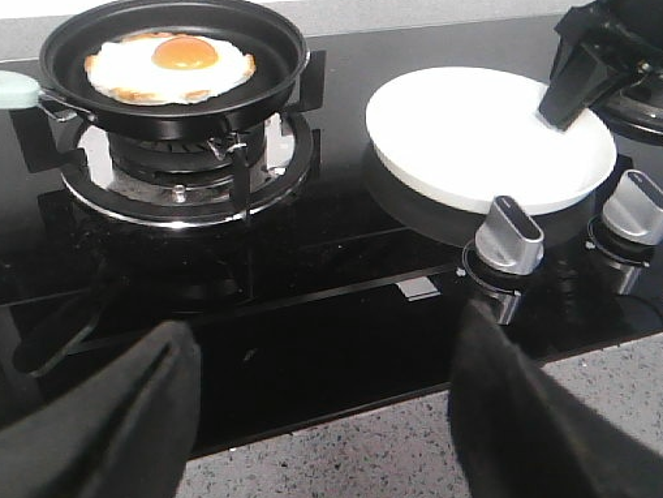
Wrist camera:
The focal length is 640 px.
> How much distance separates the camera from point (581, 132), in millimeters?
491 mm
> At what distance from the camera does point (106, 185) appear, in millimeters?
420 mm
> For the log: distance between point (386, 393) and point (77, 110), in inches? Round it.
9 in
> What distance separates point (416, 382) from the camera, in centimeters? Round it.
33 cm
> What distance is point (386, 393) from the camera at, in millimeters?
326 mm
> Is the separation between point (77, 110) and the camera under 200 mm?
No
